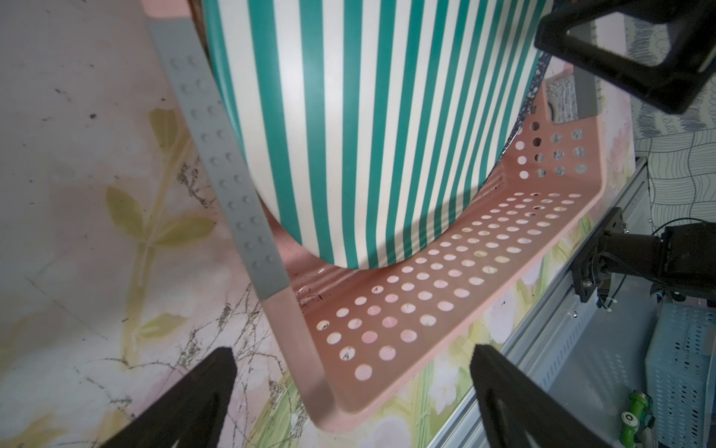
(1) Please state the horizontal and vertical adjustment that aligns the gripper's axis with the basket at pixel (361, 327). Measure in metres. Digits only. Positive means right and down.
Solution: (0.005, 0.028)
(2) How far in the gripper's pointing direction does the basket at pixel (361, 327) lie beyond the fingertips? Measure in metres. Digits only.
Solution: 0.039
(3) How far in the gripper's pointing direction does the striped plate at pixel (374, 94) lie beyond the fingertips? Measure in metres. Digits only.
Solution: 0.078
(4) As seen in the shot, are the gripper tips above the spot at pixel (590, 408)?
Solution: Yes
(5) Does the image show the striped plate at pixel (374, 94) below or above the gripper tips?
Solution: Above
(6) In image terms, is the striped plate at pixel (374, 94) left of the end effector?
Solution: No
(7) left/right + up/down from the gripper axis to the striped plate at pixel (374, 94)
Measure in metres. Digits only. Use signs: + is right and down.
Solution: (0.010, -0.083)
